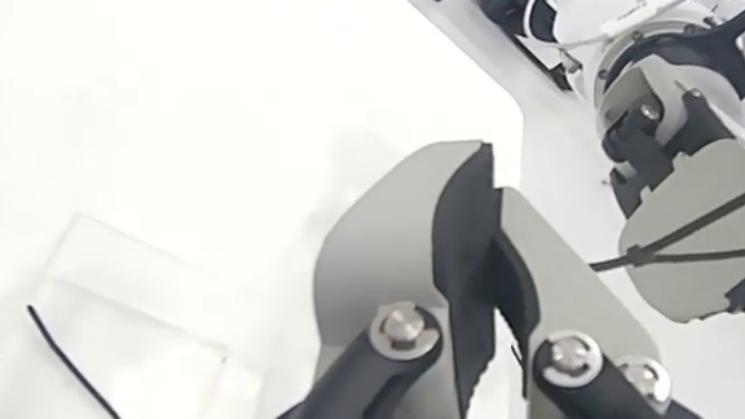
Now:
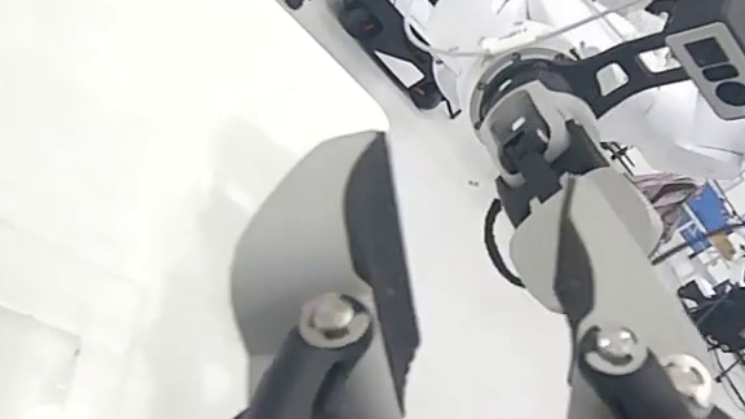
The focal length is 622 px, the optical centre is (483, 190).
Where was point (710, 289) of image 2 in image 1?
out of view
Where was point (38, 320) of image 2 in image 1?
[188, 331]
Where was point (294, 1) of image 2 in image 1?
out of view
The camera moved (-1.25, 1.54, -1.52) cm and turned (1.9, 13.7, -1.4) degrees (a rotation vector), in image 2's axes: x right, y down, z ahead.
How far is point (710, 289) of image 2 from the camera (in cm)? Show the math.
Same point in image 1: out of view, so can't triangulate
Depth by eye ~ 493.5 cm
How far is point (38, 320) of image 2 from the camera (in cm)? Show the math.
Same point in image 1: (188, 331)
Lens distortion: too large to triangulate
Depth by eye ~ 25.8 cm
